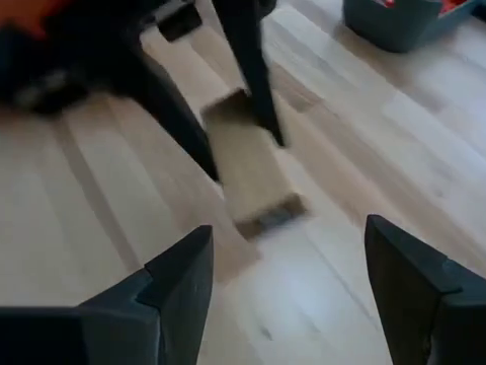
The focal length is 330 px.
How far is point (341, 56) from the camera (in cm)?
42.5
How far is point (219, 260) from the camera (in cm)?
27.3
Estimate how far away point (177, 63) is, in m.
0.401
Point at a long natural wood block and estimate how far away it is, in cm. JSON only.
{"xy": [263, 199], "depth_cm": 11.7}
